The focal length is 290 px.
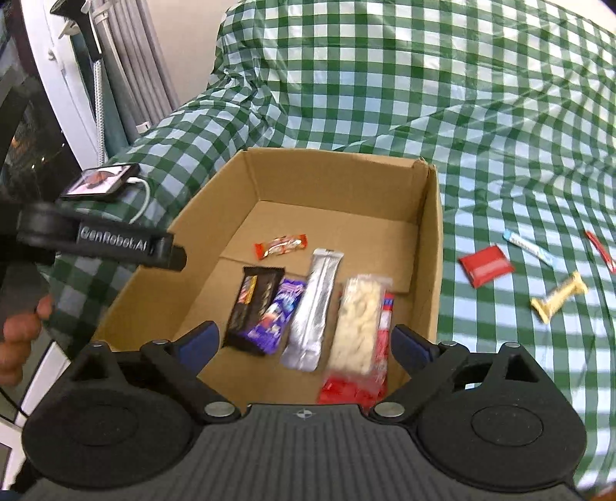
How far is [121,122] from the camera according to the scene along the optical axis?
0.685 m

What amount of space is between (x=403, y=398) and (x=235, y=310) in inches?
10.77

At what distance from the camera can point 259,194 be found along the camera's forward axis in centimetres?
45.6

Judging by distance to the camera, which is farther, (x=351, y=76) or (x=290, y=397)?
(x=351, y=76)

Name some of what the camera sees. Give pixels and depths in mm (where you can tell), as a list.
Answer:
- cloth (501, 154): 445 mm
- cardboard box (433, 247)

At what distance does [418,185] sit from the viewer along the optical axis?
0.343 metres

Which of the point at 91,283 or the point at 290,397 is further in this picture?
the point at 91,283

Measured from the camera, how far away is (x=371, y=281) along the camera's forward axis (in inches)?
11.71

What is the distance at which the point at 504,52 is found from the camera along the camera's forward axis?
1.190 feet

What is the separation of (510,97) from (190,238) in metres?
0.623

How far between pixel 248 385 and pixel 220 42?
753 mm

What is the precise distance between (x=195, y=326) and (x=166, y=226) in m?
0.166

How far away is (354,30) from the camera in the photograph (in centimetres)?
45.8

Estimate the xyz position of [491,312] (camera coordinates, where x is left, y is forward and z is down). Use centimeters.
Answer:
(-23.5, 30.4, 6.9)

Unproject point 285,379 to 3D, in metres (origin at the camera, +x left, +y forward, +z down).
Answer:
(0.020, 0.269, 0.121)

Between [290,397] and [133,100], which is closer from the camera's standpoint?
[290,397]

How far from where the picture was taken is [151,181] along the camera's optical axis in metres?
0.375

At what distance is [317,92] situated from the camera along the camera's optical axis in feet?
1.838
